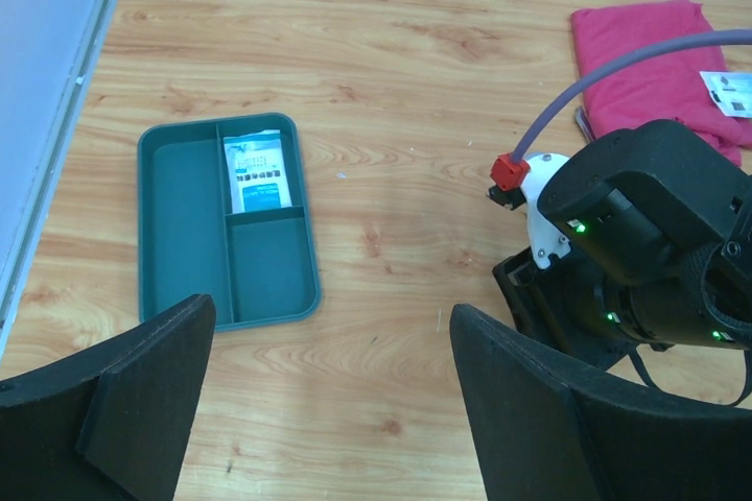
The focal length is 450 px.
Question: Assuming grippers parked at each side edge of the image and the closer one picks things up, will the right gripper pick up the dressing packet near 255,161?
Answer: no

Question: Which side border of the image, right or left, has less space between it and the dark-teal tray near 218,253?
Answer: left

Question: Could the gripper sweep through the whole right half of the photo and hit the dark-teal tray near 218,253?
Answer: no

